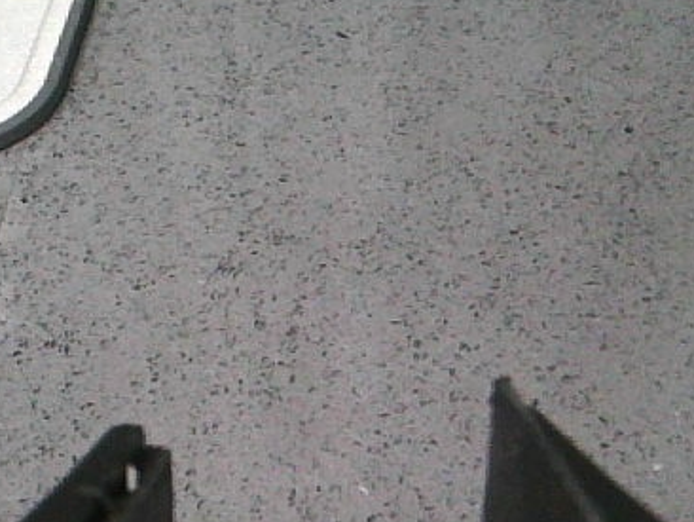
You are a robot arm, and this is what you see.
I want to know how far pixel (x=222, y=37) is from the camera.
398 millimetres.
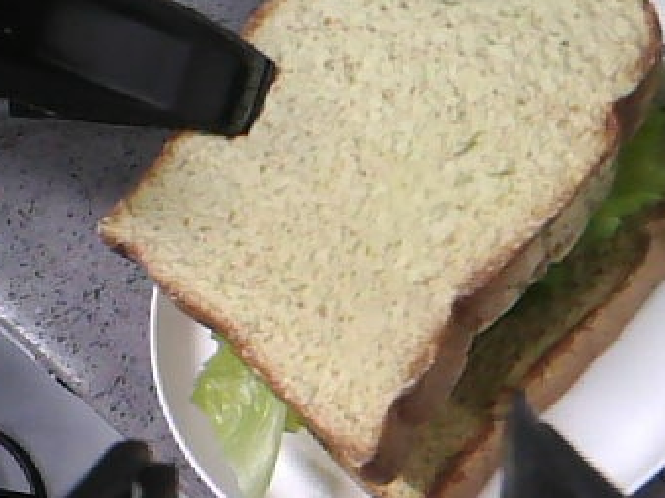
I want to know how far pixel (x=416, y=44) is from the camera.
263 millimetres.
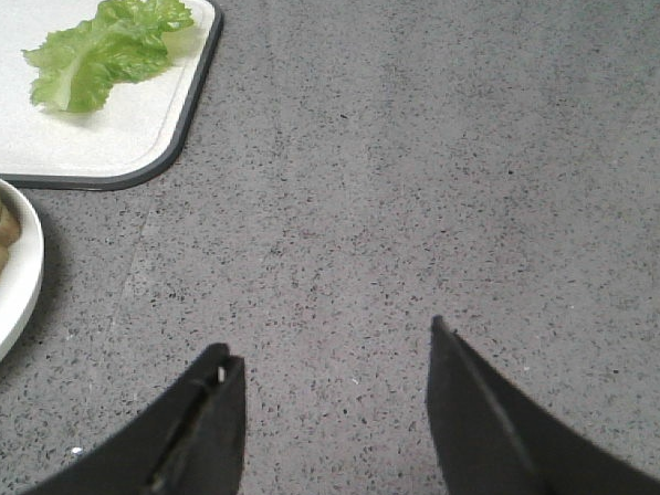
I want to know how far pixel (x=404, y=334) is from the camera.
291 millimetres.
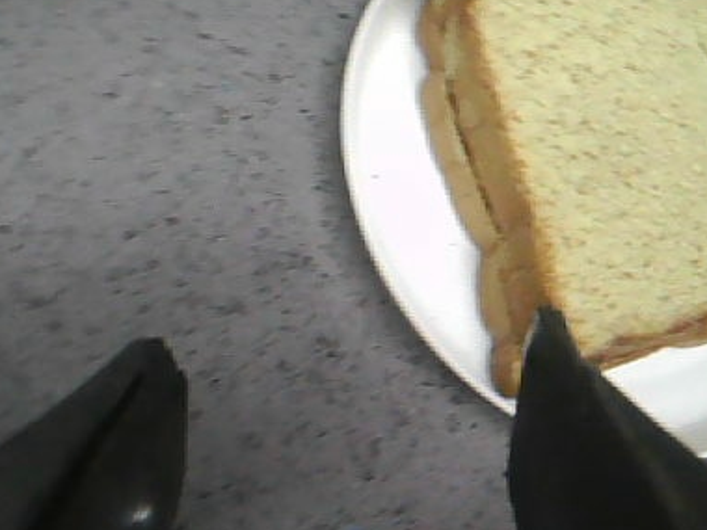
I want to know how far pixel (x=64, y=26) is from the camera.
256 millimetres.
